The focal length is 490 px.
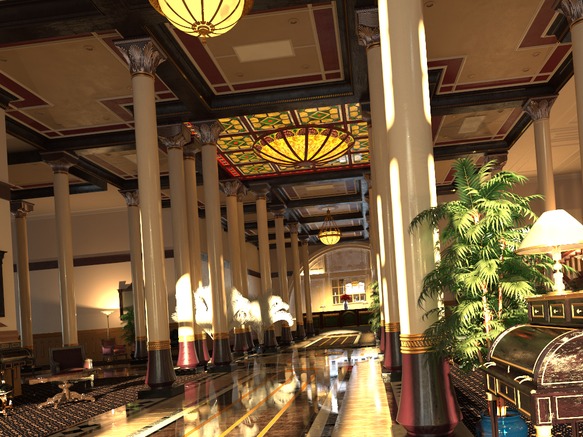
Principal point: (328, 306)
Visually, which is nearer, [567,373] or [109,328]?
[567,373]

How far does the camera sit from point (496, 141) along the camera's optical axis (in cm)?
1557

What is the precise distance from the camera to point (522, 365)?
85.7 inches

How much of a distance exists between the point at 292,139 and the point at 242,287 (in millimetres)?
5825

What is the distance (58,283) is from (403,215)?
2068 cm

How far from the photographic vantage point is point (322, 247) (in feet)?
110

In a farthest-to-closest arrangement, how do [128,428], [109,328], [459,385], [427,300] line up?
[109,328] → [459,385] → [128,428] → [427,300]

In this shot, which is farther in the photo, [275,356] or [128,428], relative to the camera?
[275,356]

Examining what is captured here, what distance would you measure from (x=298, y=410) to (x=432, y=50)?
25.6 ft

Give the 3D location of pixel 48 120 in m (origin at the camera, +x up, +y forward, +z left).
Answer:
(4.36, 11.61, 6.68)

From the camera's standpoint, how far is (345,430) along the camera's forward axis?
4.75 meters

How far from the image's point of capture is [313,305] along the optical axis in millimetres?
33355

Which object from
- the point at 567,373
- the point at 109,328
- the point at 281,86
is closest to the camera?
the point at 567,373

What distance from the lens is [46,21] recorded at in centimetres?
752

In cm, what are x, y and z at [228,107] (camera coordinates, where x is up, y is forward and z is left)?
(446, 1110, 235)

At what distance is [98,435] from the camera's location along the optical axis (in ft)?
18.0

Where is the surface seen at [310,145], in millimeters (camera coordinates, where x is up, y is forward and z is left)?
(4395, 13483, 620)

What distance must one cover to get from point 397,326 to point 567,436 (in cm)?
402

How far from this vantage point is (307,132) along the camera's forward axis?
513 inches

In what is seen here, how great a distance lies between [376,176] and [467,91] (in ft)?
18.0

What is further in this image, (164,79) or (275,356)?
(275,356)

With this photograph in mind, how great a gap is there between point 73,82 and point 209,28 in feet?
19.6

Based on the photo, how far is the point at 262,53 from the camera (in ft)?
30.9
